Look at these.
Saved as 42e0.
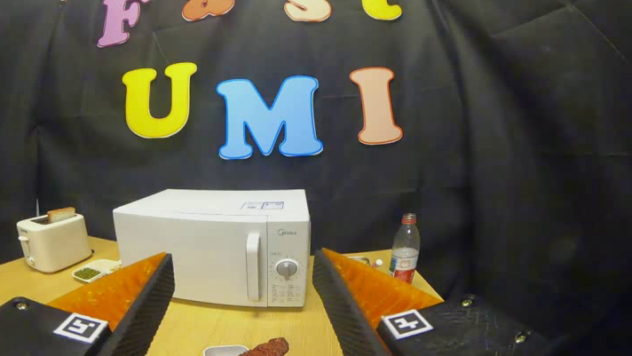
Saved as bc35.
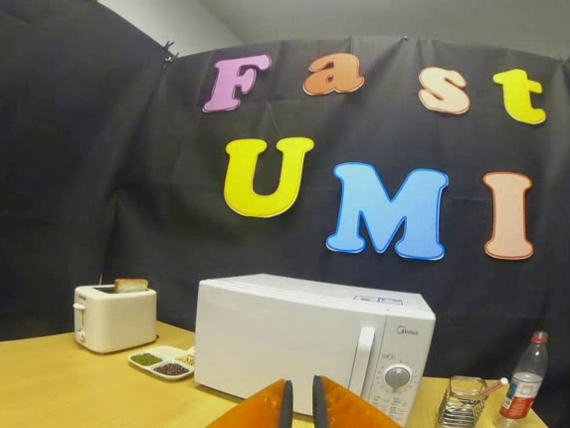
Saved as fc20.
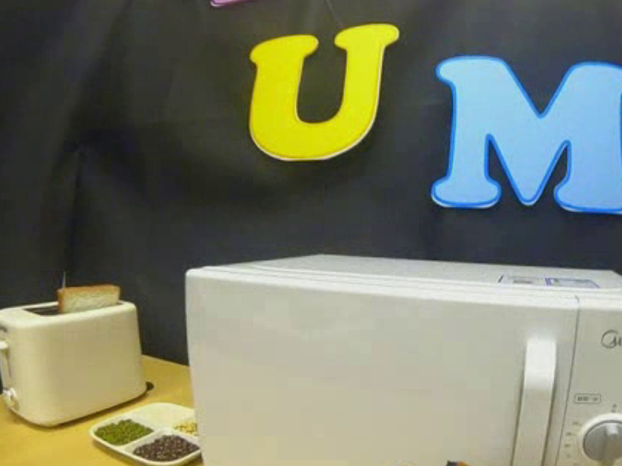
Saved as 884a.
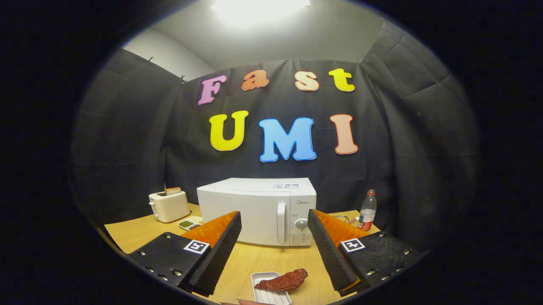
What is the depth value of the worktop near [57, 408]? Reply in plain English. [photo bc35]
The depth of the worktop near [57, 408] is 31.9 centimetres.
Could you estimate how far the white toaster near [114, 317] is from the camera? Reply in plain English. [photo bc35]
The white toaster near [114, 317] lies at roughly 63.1 centimetres from the camera.
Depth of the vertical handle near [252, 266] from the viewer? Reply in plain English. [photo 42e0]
Measured from the camera, the vertical handle near [252, 266] is 48.3 centimetres away.
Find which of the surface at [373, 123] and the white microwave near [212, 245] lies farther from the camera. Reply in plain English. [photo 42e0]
Comparing how far the surface at [373, 123] and the white microwave near [212, 245] are from the camera, the farther is the surface at [373, 123].
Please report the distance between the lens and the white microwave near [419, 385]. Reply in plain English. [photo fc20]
Looking through the camera, the white microwave near [419, 385] is about 31.2 centimetres away.
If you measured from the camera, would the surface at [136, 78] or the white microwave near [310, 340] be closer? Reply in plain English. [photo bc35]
Of the white microwave near [310, 340] and the surface at [136, 78], the one nearer the lens is the white microwave near [310, 340].
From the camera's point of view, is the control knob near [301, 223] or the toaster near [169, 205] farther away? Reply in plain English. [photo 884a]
Looking at the toaster near [169, 205] and the control knob near [301, 223], the one further back is the toaster.
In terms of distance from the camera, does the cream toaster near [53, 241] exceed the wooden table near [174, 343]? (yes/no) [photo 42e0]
yes
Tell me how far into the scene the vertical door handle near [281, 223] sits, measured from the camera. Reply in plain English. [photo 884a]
The camera's distance to the vertical door handle near [281, 223] comes out to 34.0 centimetres.
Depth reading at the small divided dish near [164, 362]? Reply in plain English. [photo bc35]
The range from the camera to the small divided dish near [164, 362] is 59.4 centimetres.
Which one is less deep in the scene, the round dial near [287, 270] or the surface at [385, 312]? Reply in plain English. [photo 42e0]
When the round dial near [287, 270] and the surface at [385, 312] are compared by distance to the camera, the closer is the surface at [385, 312].
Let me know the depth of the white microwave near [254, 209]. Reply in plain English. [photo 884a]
The white microwave near [254, 209] sits 37.3 centimetres from the camera.
